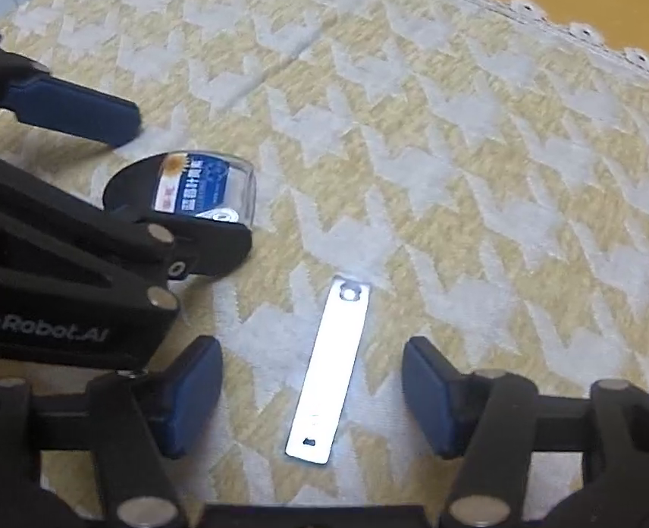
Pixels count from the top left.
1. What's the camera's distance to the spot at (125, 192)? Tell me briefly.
Looking through the camera, the spot at (125, 192) is about 7.3 inches away.
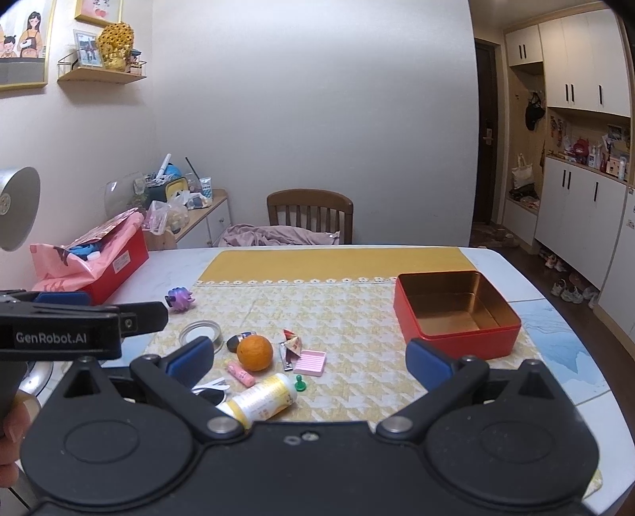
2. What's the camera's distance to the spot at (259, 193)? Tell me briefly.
Looking through the camera, the spot at (259, 193) is about 55.9 inches away.
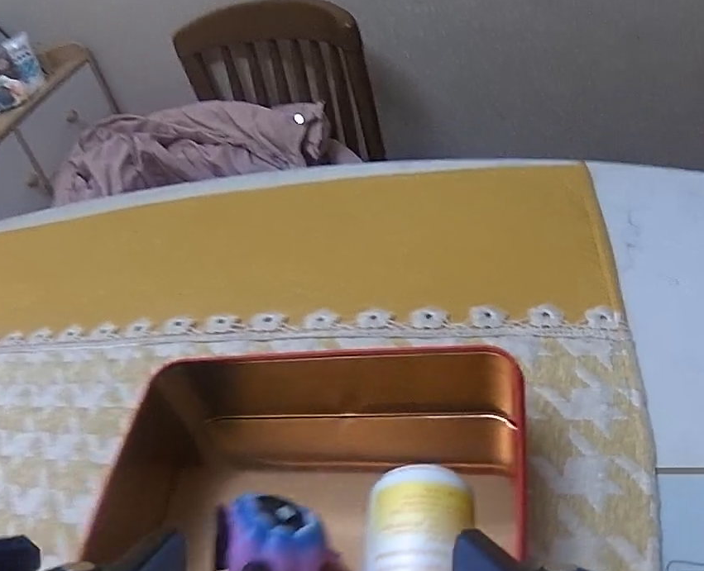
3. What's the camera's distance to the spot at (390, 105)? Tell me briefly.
Looking through the camera, the spot at (390, 105) is about 47.1 inches away.
